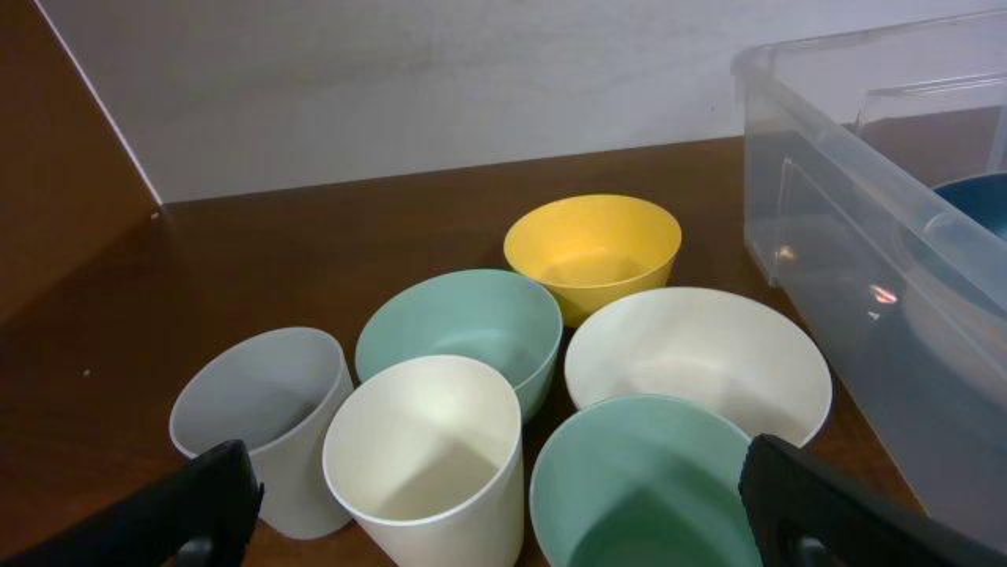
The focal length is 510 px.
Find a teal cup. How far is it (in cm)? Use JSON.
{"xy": [634, 496], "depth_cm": 21.2}
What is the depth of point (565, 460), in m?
0.185
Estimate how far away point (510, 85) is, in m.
0.553
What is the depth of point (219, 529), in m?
0.083
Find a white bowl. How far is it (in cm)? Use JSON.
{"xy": [689, 344], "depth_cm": 29.5}
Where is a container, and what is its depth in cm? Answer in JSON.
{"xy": [875, 115], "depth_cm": 35.4}
